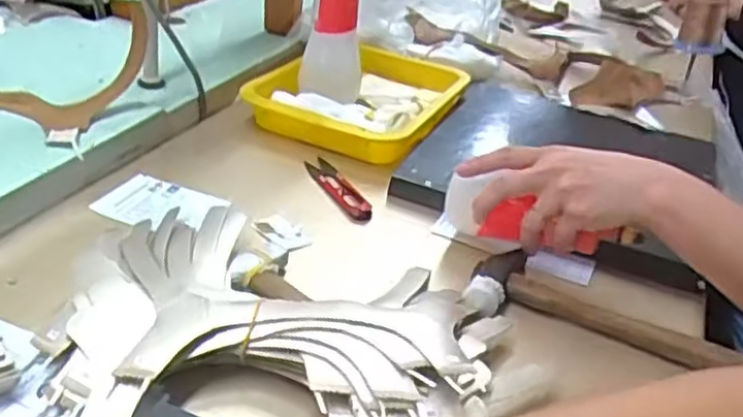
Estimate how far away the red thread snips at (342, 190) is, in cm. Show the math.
Edge pixels: (306, 161), (366, 222)
Real size ≈ 8.2 cm
Apparent size = √((366 - 306)² + (222 - 161)²) = 86 px
Focal length ≈ 740 px
Distance = focal length × real size / apparent size = 740 × 8.2 / 86 = 70.6 cm
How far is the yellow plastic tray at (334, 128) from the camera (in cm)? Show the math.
Edge pixels: (251, 80), (435, 127)
Real size ≈ 22.3 cm
Apparent size = √((435 - 251)² + (127 - 80)²) = 190 px
Distance = focal length × real size / apparent size = 740 × 22.3 / 190 = 86.9 cm
